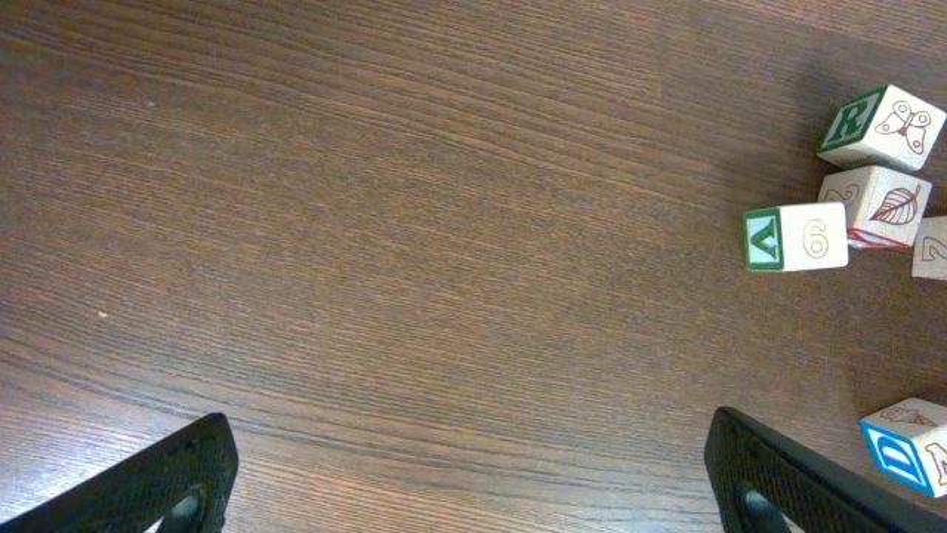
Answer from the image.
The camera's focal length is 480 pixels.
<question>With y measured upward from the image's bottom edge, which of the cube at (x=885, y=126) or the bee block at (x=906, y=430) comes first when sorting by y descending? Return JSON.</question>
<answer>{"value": "the cube"}</answer>
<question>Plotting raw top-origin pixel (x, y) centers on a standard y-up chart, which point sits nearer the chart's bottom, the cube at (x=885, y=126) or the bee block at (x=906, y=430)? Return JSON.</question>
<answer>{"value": "the cube"}</answer>
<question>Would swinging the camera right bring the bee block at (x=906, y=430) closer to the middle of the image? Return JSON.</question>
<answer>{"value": "yes"}</answer>
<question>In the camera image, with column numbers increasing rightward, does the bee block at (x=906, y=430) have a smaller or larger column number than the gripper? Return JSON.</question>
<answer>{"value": "larger"}</answer>
